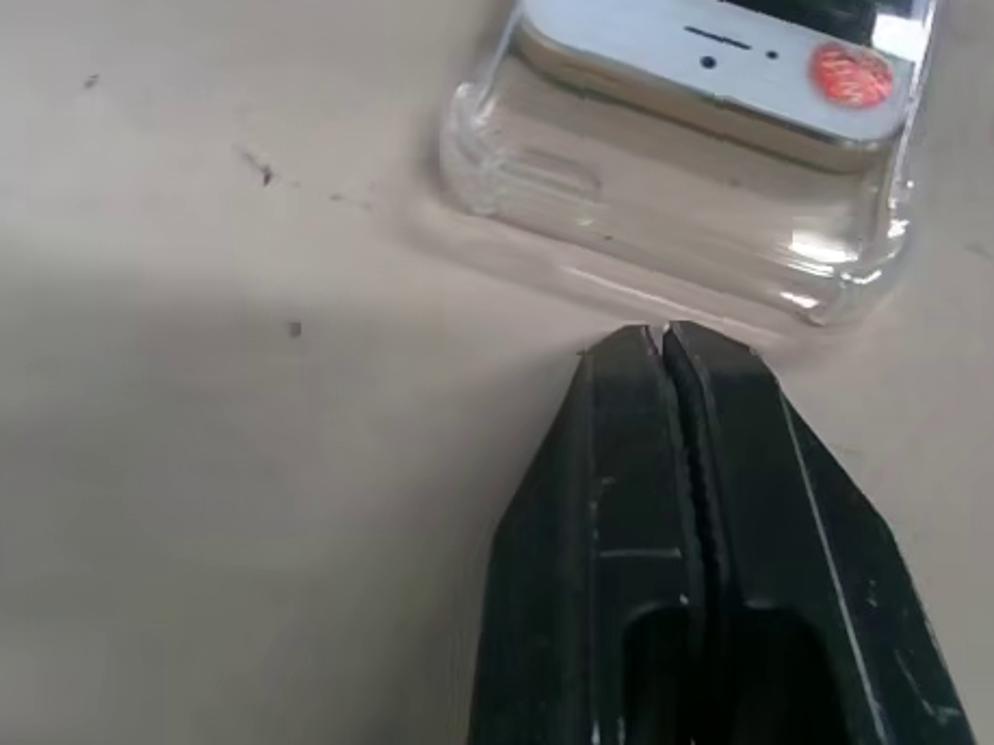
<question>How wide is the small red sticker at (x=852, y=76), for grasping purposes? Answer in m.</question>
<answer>0.011 meters</answer>
